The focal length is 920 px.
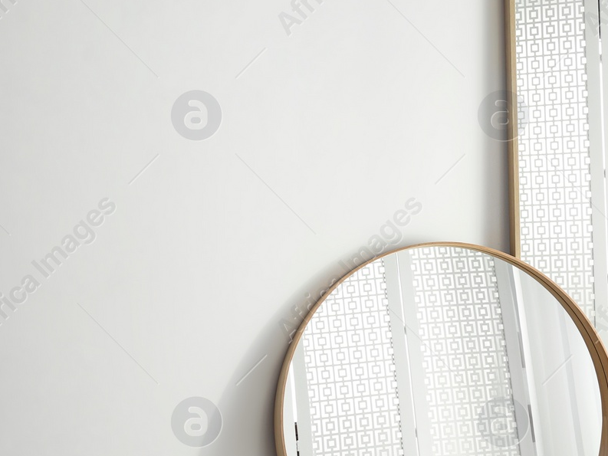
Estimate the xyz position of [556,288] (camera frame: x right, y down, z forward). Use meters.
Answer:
(0.60, 0.14, 2.16)

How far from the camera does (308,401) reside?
2051 mm

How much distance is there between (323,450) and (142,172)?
2.42 ft

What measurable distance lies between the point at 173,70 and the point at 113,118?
17cm

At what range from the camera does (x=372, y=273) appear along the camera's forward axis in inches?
83.3

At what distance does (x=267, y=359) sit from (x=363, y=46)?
770 millimetres

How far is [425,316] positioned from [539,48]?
2.36 feet

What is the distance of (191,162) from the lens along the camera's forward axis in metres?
2.06

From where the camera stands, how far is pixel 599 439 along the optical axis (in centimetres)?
215

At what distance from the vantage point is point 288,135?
2.13 meters

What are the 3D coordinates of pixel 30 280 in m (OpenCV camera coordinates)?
(-0.57, 0.11, 1.95)

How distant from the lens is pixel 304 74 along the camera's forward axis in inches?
84.3

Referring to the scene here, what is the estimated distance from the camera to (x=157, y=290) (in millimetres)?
2031

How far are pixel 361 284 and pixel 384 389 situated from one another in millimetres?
247

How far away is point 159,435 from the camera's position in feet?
6.61

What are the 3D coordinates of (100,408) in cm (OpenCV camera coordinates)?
(-44, 39, 198)

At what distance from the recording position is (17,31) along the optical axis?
1.97 metres

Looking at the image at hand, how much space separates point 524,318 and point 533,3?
30.5 inches
